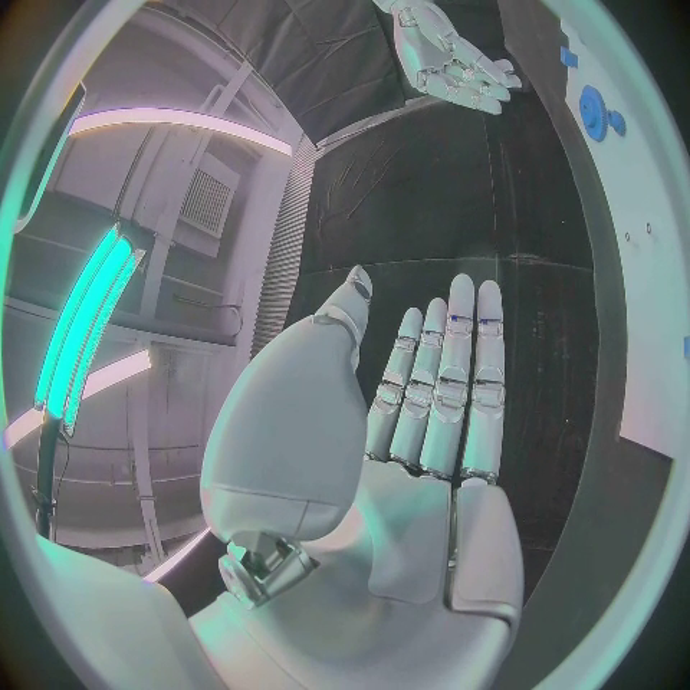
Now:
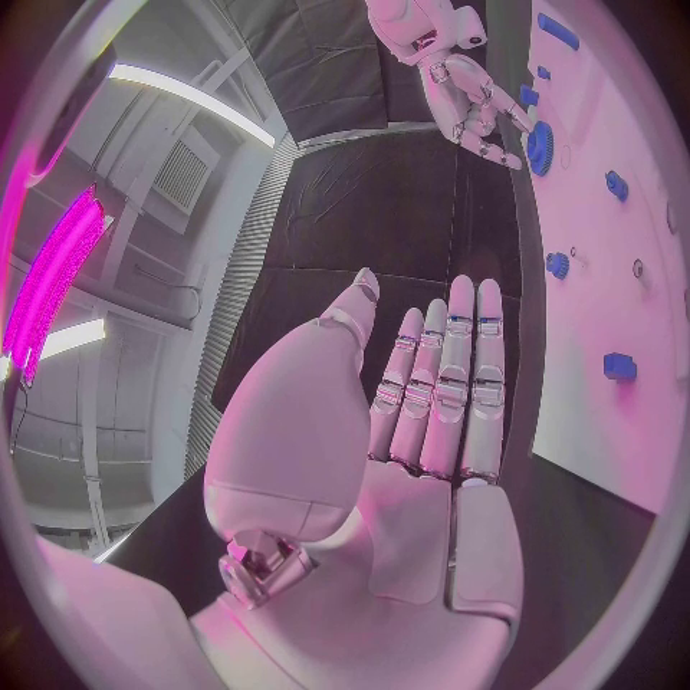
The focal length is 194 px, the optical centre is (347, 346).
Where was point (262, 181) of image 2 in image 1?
[286, 190]
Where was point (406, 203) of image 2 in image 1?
[440, 181]
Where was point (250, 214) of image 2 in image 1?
[280, 225]
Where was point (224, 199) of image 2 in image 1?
[252, 215]
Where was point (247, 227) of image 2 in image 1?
[278, 238]
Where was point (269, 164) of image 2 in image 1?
[290, 172]
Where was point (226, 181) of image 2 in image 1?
[250, 198]
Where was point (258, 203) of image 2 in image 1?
[285, 212]
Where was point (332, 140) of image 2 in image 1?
[351, 132]
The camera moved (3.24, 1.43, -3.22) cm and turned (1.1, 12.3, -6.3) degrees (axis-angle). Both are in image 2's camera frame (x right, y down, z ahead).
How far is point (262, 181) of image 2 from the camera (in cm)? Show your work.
Same point in image 1: (286, 190)
Lens distortion: too large to triangulate
Depth by eye: about 127.4 cm
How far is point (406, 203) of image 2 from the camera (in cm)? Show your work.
Same point in image 1: (440, 181)
Lens distortion: too large to triangulate
Depth by eye: about 71.1 cm
